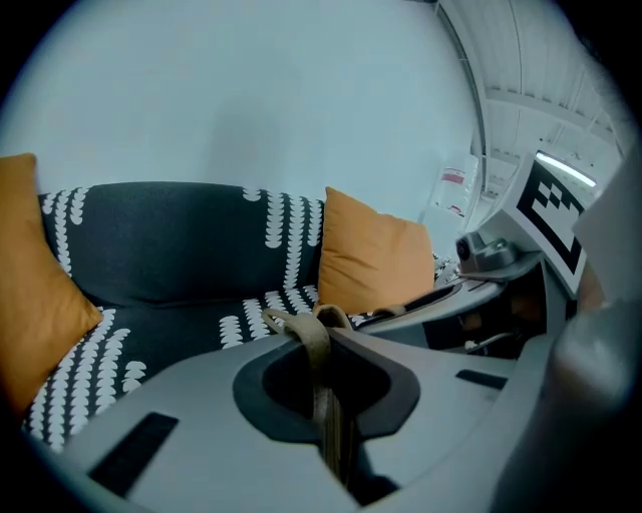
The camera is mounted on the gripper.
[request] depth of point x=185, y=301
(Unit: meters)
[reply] The camera is 0.327 m from point x=185, y=301.
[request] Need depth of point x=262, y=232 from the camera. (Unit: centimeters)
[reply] 40.9 cm or so.
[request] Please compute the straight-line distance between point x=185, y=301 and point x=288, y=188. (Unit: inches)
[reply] Roughly 18.2 in.
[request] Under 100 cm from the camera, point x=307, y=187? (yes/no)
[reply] Yes.
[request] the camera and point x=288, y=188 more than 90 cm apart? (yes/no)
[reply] No.
